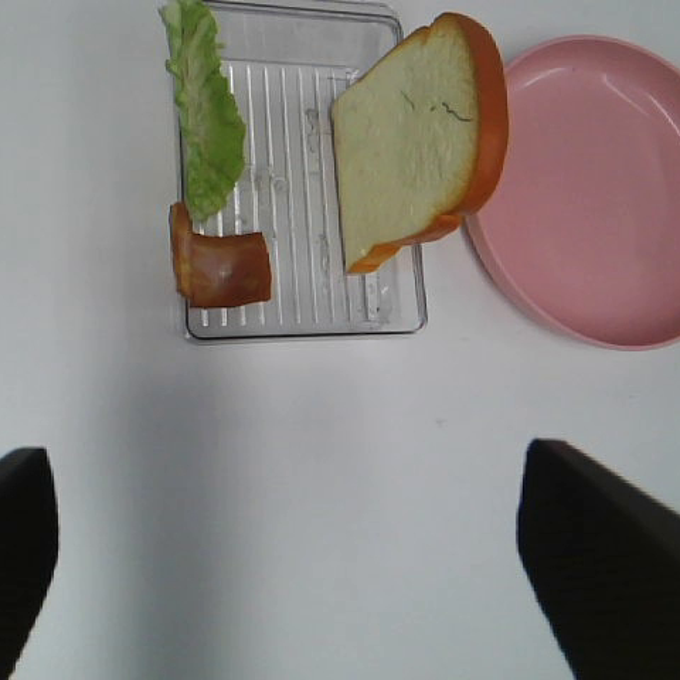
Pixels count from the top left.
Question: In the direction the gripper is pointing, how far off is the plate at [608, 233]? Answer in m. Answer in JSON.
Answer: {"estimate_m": 0.357}

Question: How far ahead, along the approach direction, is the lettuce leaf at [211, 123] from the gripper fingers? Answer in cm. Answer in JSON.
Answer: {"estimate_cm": 30.3}

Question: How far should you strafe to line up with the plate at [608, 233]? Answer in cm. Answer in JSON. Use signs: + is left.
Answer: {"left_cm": -22.2}

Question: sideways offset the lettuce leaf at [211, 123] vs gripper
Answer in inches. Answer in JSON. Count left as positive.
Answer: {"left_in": 1.5}

